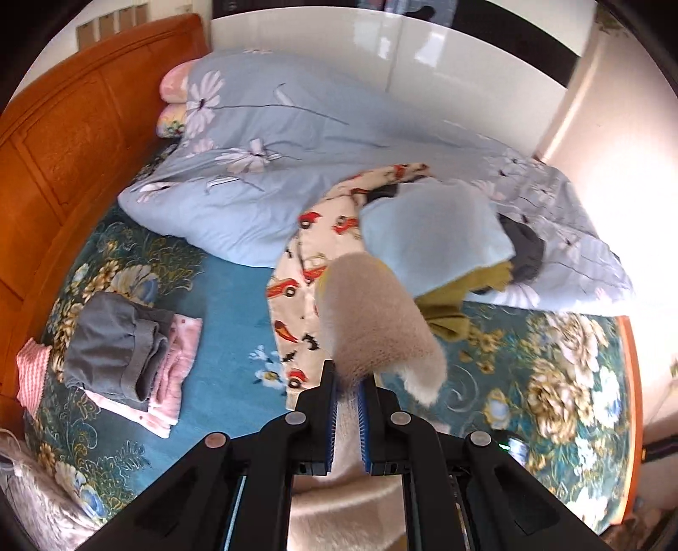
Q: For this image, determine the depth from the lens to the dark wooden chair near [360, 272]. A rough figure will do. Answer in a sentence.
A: I don't see any dark wooden chair in this image.
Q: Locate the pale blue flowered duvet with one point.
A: [275, 140]
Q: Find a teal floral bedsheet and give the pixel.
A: [237, 305]
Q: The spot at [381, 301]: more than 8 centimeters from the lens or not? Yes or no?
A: yes
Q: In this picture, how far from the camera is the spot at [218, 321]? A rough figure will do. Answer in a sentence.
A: From the viewpoint of this photo, the spot at [218, 321] is 48 centimeters away.
